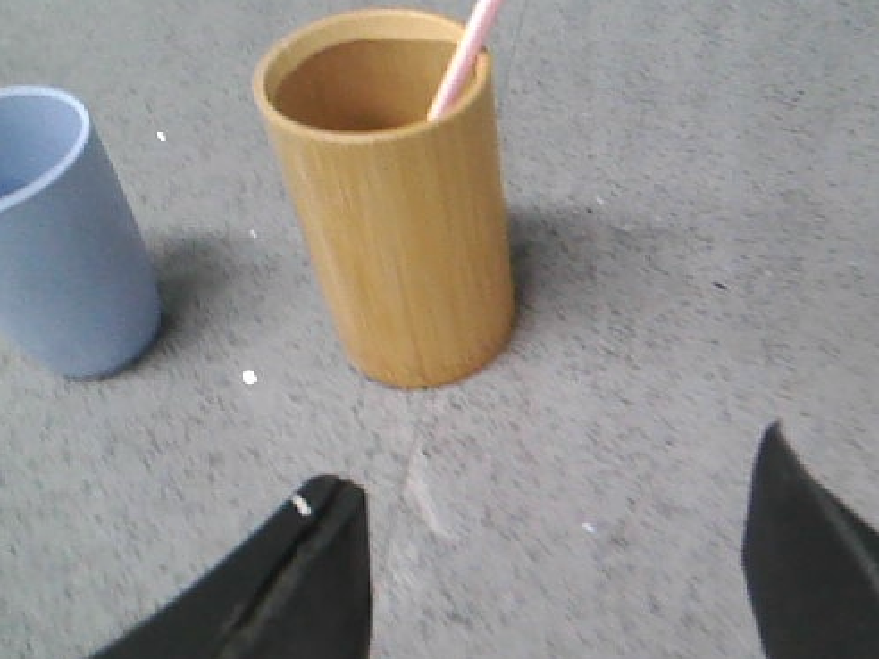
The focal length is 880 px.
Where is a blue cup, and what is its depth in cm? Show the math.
Position in the image: (61, 272)
Opposite edges: (64, 93), (64, 374)
Size in the image = 374 − 93 = 281 px
True size ≈ 11.7 cm
Depth = focal length × true size / size in the image = 880 × 11.7 / 281 = 36.6 cm
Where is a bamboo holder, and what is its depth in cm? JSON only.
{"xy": [399, 195], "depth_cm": 29.4}
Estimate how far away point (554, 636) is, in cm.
29.8
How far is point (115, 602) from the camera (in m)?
0.317
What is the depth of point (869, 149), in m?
0.462
